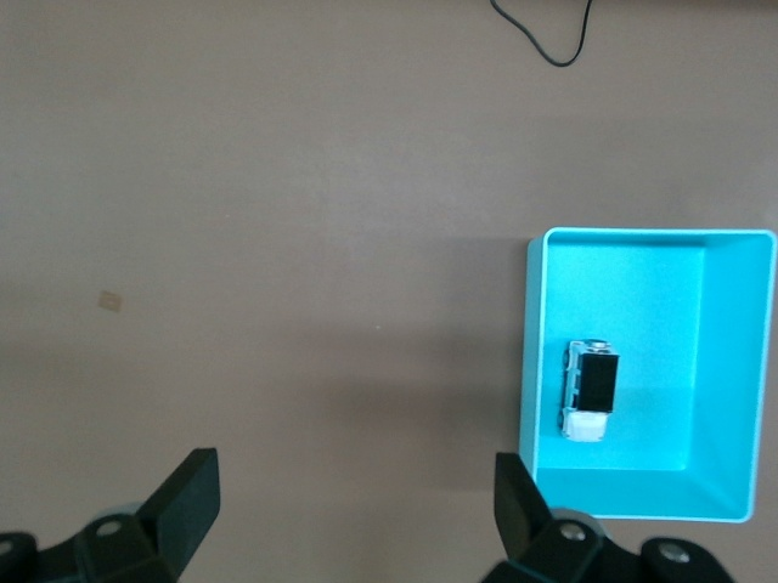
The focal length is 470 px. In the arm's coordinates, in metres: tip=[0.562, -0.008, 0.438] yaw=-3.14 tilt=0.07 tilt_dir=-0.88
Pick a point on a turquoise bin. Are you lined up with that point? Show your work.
Turquoise bin: at (531, 352)
Spot straight below the gripper: (395, 317)
Error right in the image ≈ 0.159 m
Error up in the image ≈ -0.035 m
Image right, in the arm's axes = (cos(yaw), sin(yaw)) = (cos(-3.14), sin(-3.14)) = (-1.000, -0.002)
Image up, in the arm's axes = (-sin(yaw), cos(yaw)) = (0.002, -1.000)
Move = error right · image right + error up · image up = 0.159 · (-1.000, -0.002) + (-0.035) · (0.002, -1.000) = (-0.159, 0.035) m
Target = tip + move = (0.562, -0.008) + (-0.159, 0.035) = (0.403, 0.027) m
Distance to move = √((-0.159)² + 0.035²) = 0.163 m
Lined up (within 0.02 m)? 0.163 ≥ 0.02, so no
